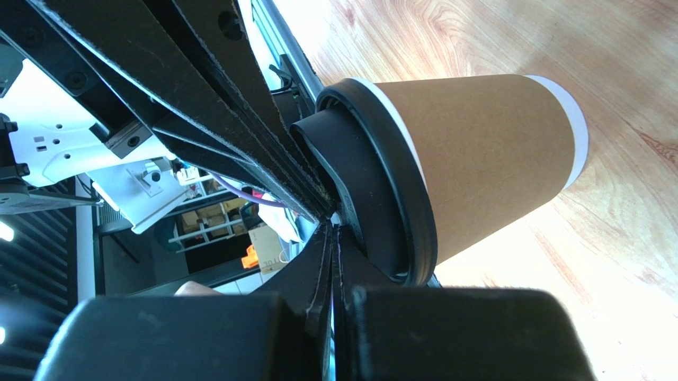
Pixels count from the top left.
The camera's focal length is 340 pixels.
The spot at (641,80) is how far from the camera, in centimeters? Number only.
12.0
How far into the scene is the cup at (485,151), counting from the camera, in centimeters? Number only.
11.5
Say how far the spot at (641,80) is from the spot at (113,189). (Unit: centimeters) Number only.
96.6
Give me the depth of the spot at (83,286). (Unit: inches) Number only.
142.5
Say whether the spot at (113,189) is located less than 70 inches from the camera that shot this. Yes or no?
yes
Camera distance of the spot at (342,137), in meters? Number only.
0.114
